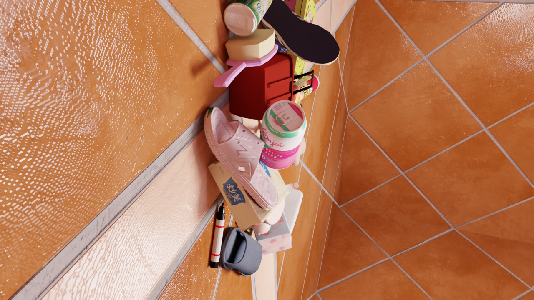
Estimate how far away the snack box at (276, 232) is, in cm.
107.4
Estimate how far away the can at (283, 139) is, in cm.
80.6
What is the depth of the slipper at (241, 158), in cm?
74.6
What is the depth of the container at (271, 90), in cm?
87.1
